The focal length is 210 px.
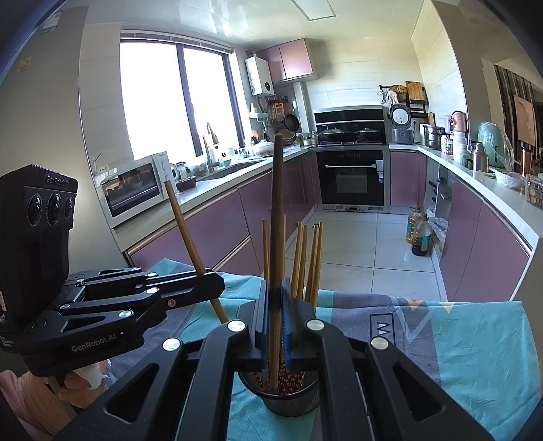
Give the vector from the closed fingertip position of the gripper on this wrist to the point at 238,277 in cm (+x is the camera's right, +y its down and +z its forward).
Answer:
(-7.5, 5.7, 31.3)

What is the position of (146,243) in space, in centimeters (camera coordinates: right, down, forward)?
(-47.4, 3.4, 67.8)

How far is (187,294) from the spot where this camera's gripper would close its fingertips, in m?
0.061

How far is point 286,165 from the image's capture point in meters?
1.766

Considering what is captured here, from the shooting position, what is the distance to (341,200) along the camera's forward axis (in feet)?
7.790

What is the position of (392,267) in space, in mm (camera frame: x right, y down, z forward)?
(922, 256, 1399)

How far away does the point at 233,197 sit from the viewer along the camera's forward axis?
3.751ft

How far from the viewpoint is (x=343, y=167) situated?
7.045ft

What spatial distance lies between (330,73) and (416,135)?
1.349 meters

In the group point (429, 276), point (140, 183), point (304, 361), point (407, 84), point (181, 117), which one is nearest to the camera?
point (304, 361)

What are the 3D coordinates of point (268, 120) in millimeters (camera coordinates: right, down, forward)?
(-57, -1443, 2359)

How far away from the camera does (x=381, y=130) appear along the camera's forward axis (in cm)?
200.1

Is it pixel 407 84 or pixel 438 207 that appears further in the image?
pixel 407 84

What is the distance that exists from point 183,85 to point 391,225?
2.451m

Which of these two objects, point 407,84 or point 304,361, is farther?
point 407,84

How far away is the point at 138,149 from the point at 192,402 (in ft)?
5.212

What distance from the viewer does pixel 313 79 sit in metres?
2.168

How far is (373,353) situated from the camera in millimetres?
60

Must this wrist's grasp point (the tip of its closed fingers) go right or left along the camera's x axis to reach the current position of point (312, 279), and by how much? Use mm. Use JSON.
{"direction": "right", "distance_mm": 36}

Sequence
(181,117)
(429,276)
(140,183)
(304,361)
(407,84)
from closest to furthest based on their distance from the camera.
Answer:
(304,361)
(140,183)
(429,276)
(181,117)
(407,84)

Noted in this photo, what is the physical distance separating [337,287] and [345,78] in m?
2.521

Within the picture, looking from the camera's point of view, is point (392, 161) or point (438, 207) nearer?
point (438, 207)

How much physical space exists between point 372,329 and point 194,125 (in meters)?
1.956

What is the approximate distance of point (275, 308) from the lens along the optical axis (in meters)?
0.109

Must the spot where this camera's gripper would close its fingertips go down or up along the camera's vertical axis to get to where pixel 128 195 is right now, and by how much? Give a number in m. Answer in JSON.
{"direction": "up", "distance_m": 0.213}

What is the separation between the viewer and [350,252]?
1695 mm

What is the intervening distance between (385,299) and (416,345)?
0.103 m
